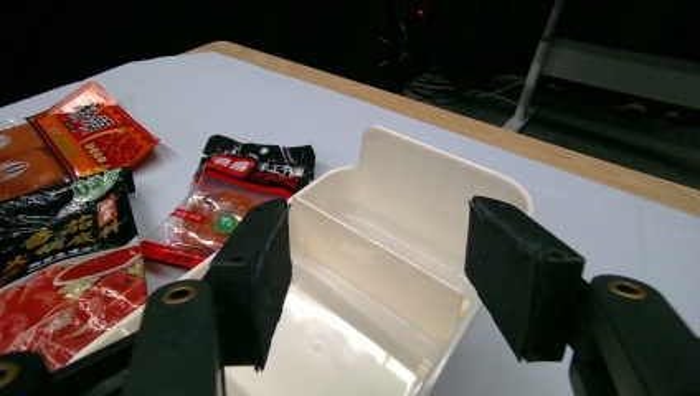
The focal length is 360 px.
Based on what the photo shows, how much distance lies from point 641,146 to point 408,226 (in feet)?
5.929

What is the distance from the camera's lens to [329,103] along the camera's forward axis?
1.526 ft

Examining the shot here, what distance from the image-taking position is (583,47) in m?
1.416

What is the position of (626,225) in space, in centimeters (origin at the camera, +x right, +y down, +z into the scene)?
(24.0, 2.4, 30.8)

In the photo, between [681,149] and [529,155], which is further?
[681,149]

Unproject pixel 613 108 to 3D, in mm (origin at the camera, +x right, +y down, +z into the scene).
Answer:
(1345, -458, 1813)

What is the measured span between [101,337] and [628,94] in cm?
225.5

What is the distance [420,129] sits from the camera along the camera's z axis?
41.9 cm

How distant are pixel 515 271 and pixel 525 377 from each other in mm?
184

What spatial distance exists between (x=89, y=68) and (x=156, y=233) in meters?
1.221

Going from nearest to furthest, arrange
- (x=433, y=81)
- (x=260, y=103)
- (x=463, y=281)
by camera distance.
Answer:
(x=463, y=281) < (x=260, y=103) < (x=433, y=81)

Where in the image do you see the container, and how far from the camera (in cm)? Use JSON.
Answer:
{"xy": [397, 198], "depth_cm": 26.9}

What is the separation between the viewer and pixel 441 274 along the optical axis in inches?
10.57

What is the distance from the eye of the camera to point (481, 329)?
237 millimetres

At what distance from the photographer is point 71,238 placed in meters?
0.270

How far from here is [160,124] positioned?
1.405ft

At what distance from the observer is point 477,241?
91 mm

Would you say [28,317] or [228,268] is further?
[28,317]
